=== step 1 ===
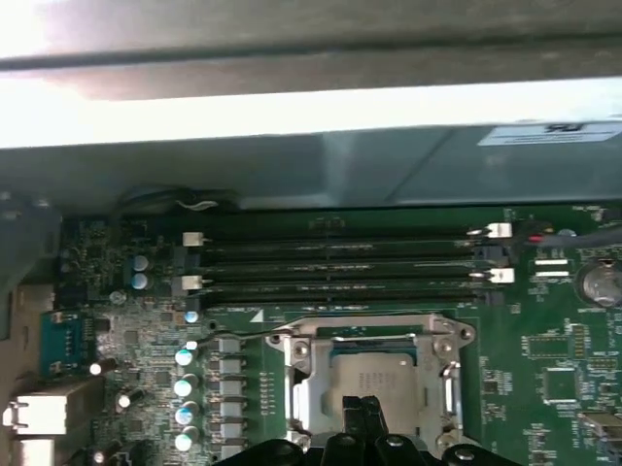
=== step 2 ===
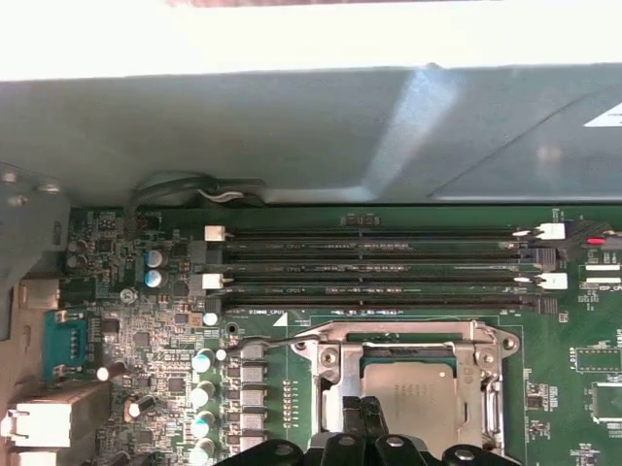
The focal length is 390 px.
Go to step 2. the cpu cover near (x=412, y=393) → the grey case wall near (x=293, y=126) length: 12.8 centimetres.
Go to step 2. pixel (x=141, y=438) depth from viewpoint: 17.6 centimetres.
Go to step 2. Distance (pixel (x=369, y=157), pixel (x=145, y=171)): 7.5 centimetres.
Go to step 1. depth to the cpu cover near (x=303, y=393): 18.4 centimetres.
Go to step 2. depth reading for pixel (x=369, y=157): 11.8 centimetres.
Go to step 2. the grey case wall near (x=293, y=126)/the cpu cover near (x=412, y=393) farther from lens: The cpu cover.
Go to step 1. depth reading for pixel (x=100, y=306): 19.9 centimetres.
